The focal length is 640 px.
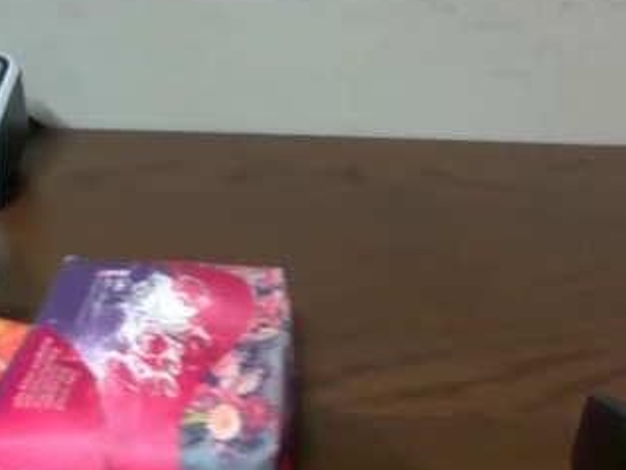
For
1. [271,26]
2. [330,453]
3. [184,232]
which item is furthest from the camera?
[271,26]

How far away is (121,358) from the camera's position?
0.249 m

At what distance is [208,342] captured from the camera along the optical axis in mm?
266

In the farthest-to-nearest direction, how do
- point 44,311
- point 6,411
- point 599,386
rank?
point 599,386 > point 44,311 > point 6,411

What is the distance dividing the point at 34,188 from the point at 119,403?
0.990ft

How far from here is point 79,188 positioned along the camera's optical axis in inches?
19.04

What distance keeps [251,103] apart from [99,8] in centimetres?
15.4

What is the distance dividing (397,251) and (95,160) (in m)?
0.265

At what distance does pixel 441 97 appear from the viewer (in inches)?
23.16

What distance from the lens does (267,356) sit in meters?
0.267

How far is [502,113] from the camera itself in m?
0.601

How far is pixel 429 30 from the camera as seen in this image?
1.826 ft

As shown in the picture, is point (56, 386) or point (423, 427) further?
point (423, 427)

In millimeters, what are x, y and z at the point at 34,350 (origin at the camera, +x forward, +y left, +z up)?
(249, 113, -47)

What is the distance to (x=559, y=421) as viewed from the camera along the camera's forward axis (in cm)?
32.2

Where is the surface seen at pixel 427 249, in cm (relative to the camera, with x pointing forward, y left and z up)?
(44.4, -7.5, -1.0)

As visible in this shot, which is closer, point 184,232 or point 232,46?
point 184,232

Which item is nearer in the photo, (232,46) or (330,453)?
(330,453)

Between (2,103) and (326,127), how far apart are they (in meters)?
0.282

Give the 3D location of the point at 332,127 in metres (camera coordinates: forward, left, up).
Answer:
(0.595, -0.016, 0.099)

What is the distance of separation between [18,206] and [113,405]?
278 mm

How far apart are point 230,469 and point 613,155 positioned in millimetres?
502

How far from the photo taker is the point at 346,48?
55.9 cm
